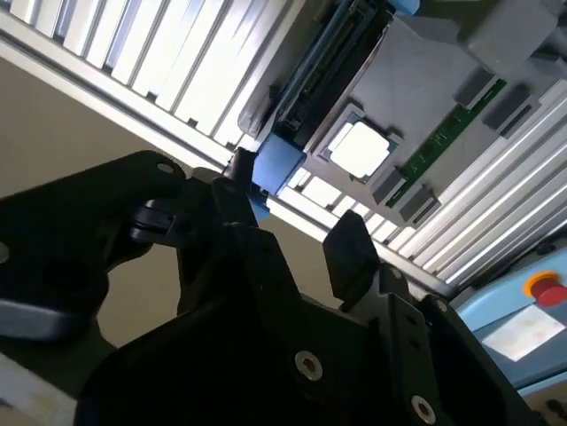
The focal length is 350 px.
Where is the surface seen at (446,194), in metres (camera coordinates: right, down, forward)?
(0.166, -0.022, 0.357)

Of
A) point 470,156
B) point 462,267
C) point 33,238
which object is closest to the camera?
point 33,238

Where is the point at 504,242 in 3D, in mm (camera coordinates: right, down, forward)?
(247, 30, 388)

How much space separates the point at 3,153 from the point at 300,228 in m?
0.299

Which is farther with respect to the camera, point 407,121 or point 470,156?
point 470,156

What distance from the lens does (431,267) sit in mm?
406

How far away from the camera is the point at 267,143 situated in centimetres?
16.1

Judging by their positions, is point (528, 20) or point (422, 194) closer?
point (528, 20)

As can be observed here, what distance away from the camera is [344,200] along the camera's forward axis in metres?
0.359

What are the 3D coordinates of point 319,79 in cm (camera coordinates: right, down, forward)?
(1.5, -5.9, 15.2)

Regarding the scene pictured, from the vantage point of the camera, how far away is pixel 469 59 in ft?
0.924

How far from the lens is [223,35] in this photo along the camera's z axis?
278 mm

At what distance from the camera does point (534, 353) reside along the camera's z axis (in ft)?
1.426

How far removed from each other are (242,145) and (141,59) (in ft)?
0.359

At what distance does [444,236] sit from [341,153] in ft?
0.544

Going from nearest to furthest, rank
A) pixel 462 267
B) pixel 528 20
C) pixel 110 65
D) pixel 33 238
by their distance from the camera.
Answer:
1. pixel 33 238
2. pixel 528 20
3. pixel 110 65
4. pixel 462 267

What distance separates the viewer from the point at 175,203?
0.317 ft

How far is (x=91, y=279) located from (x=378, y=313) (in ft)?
0.229

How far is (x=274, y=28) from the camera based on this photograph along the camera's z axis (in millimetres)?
276

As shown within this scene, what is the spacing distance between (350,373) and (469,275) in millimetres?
400

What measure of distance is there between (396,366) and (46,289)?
2.65 inches

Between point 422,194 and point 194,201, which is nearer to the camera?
point 194,201

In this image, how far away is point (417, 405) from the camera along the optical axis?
0.214ft
